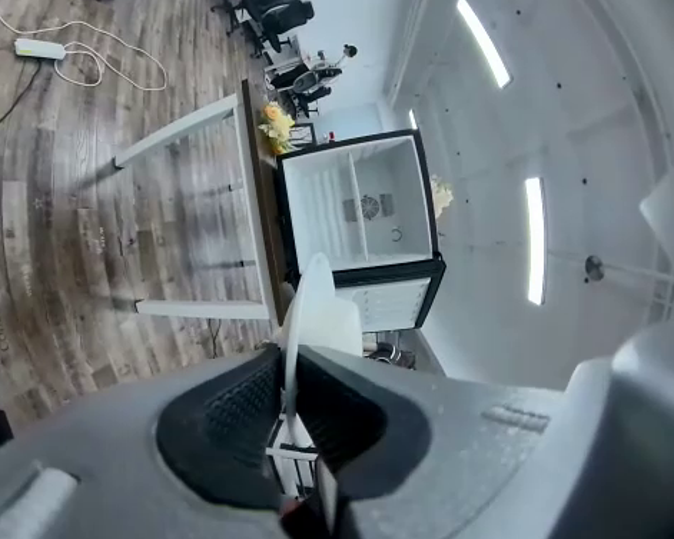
[INFO] point (285,276) camera distance: 0.69 meters.
[INFO] camera-to-point (292,177) distance: 0.69 meters.
[INFO] spatial distance point (292,177) to point (388,50): 4.97 meters.
